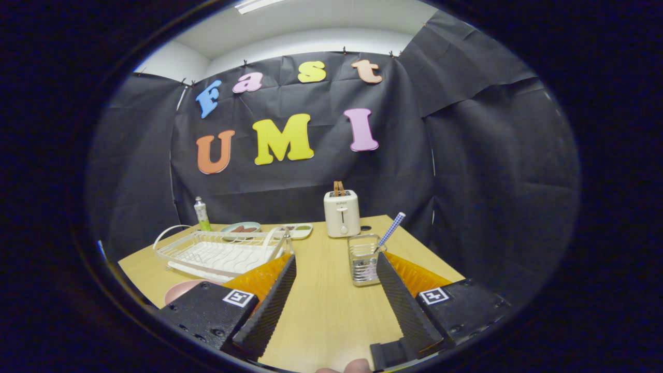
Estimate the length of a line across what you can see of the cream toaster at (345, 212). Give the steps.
Real size ≈ 12.1 cm
Opposite edges: (324, 215), (358, 211)
Size in the image = √((358 − 324)² + (215 − 211)²) = 34 px
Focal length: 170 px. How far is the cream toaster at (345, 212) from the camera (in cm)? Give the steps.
Depth = focal length × real size ÷ size in the image = 170 × 12.1 ÷ 34 = 60.5 cm
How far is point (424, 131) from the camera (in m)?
0.885
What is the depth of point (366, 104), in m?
0.897
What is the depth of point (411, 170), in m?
0.927
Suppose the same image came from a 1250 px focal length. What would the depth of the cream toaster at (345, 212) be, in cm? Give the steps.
Depth = focal length × real size ÷ size in the image = 1250 × 12.1 ÷ 34 = 444.9 cm
